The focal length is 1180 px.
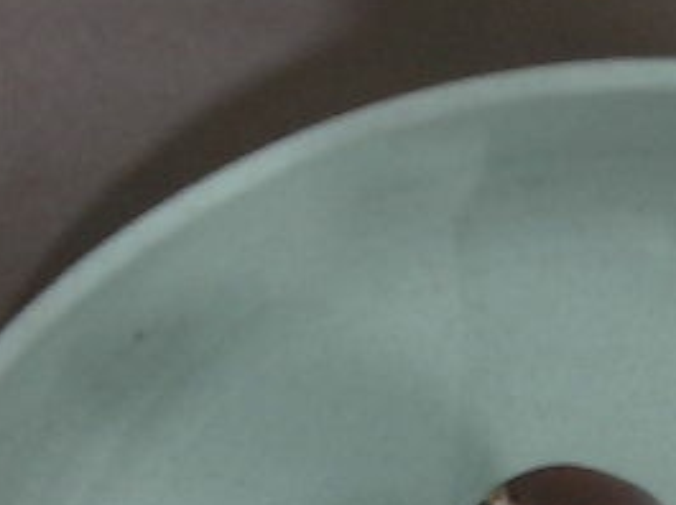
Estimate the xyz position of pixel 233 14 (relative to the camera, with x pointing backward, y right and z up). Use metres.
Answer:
(-0.145, -0.012, 0.028)

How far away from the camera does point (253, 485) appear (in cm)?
16.6

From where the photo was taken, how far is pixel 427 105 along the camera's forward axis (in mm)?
124

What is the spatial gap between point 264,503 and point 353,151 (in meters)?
0.061

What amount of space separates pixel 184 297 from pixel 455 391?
40mm

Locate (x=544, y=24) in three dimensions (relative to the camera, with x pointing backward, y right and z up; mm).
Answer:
(-147, 26, 29)

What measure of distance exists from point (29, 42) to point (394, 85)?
0.043 metres

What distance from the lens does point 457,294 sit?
157 mm

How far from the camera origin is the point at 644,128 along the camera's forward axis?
137mm

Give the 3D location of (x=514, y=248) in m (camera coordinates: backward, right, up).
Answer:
(-0.154, 0.023, 0.001)

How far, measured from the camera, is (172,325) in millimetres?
150

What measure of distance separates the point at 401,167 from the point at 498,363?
0.036m

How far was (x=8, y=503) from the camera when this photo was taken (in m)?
0.155

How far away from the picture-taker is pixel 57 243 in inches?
6.08

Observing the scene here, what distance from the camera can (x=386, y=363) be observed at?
0.525 feet

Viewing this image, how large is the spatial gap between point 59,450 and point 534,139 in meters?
0.072

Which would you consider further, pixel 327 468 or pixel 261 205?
pixel 327 468

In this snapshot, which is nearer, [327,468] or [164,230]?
[164,230]

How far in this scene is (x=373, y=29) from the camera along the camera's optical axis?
0.146 m
